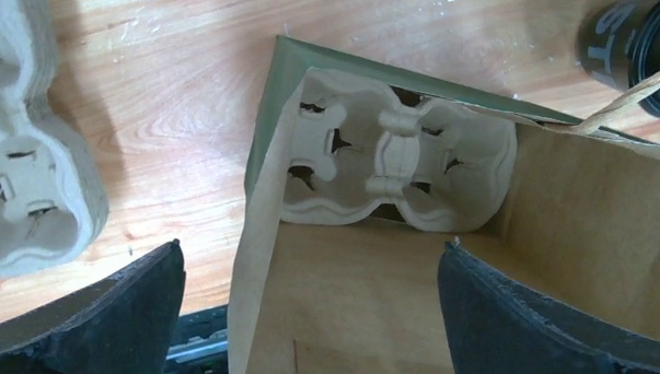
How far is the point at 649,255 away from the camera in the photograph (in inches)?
9.36

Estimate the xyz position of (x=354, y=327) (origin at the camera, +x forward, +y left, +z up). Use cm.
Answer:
(21.6, -1.1, -6.5)

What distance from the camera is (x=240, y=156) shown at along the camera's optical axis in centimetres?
38.9

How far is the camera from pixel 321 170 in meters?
0.36

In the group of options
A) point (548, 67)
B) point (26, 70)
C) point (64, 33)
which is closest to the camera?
point (26, 70)

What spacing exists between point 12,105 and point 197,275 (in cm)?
19.8

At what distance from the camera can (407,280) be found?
0.911 ft

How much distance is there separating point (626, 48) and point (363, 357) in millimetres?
278

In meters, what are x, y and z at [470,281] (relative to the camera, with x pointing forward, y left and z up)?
(0.120, -0.035, -0.024)

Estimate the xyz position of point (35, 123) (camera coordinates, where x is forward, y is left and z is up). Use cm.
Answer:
(29.0, 18.5, 4.0)

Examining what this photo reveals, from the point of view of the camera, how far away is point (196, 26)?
0.35 meters

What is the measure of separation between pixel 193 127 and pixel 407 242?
0.19 metres

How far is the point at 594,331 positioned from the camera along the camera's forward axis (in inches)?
3.30

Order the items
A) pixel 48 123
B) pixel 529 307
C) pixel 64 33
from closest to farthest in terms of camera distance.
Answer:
pixel 529 307 < pixel 48 123 < pixel 64 33

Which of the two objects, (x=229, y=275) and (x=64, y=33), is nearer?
(x=64, y=33)

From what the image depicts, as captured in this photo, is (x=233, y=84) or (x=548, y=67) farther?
(x=548, y=67)

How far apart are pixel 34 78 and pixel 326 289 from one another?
0.22 m

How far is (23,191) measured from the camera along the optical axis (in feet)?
1.11

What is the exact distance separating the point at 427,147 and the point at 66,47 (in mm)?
285

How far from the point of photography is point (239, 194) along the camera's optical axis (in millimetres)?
399

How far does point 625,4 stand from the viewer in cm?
34.9

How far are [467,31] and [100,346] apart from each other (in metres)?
0.37
